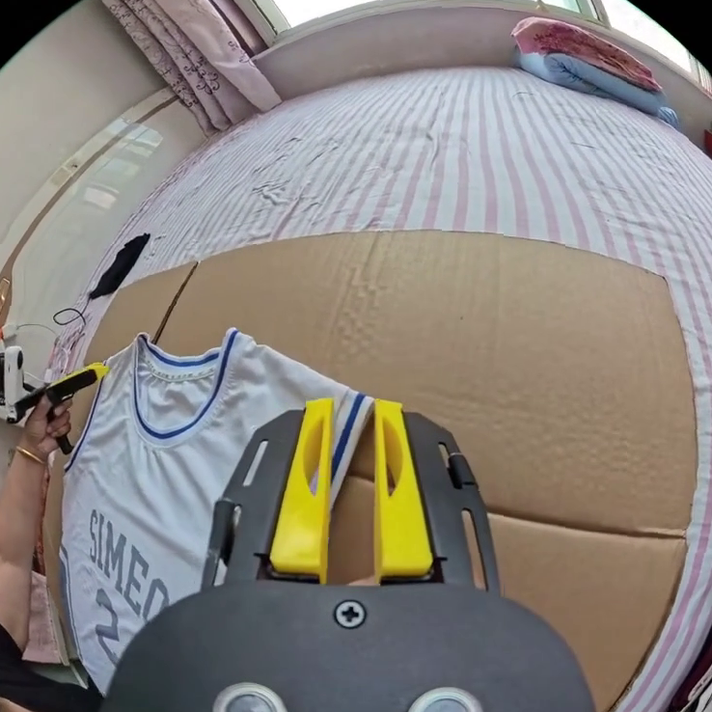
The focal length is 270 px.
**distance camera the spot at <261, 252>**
33.7 centimetres or so.

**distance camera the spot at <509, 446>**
15.3 centimetres or so.

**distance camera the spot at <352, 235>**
29.0 centimetres or so.

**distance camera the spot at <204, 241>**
50.8 centimetres or so.

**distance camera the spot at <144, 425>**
27.3 centimetres or so.

